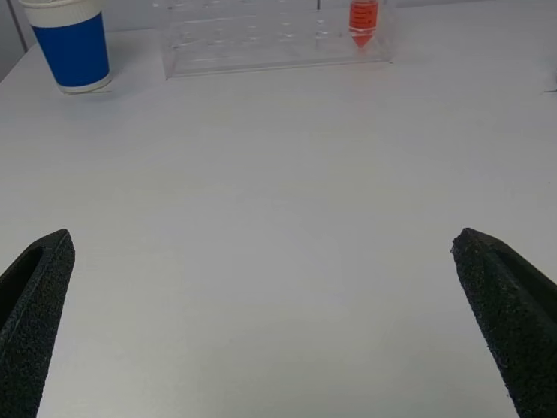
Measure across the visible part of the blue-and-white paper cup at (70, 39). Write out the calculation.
Physical span ≈ 6.6 cm
Opposite edges: (39, 43), (104, 35)
Span in the image = √((104 - 39)² + (43 - 35)²) = 65 px
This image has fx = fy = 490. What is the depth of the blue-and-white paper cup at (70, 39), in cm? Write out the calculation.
Distance from the camera = focal length · physical span / span in the image = 490 · 6.6 / 65 = 49.8 cm
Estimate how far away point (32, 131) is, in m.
0.468
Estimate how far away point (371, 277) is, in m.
0.287
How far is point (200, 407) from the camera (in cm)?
23.4
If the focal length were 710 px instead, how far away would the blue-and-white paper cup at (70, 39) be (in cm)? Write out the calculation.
Distance from the camera = focal length · physical span / span in the image = 710 · 6.6 / 65 = 72.1 cm
